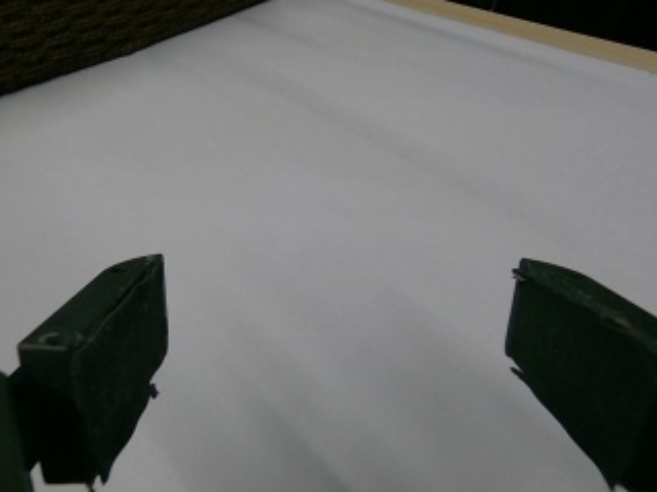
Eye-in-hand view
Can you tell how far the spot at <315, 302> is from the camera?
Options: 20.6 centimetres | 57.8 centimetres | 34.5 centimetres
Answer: 20.6 centimetres
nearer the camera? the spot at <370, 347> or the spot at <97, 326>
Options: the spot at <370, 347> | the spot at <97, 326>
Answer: the spot at <97, 326>
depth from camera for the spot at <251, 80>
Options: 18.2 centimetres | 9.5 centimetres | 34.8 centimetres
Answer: 34.8 centimetres
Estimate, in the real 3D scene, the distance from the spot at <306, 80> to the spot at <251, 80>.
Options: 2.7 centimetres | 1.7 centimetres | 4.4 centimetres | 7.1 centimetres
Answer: 4.4 centimetres
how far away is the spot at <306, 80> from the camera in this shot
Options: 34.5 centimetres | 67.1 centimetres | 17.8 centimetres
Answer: 34.5 centimetres
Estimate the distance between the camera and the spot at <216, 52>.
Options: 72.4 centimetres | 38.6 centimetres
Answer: 38.6 centimetres
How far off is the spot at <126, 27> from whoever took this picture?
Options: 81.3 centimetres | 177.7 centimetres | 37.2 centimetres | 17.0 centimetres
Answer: 37.2 centimetres
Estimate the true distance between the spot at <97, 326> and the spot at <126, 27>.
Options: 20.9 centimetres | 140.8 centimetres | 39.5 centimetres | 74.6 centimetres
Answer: 39.5 centimetres
